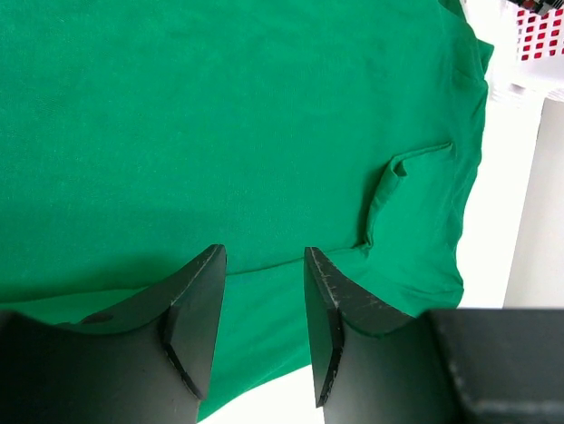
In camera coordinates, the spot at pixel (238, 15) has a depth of one hundred ninety-five millimetres.
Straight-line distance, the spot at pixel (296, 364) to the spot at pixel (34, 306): one hundred ninety-seven millimetres.
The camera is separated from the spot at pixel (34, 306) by one hundred fifty-one millimetres.
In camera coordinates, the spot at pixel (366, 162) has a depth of two hundred ninety-nine millimetres.
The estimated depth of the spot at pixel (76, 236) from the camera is one hundred fifty-nine millimetres.
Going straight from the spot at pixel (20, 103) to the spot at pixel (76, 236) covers fifty-nine millimetres.
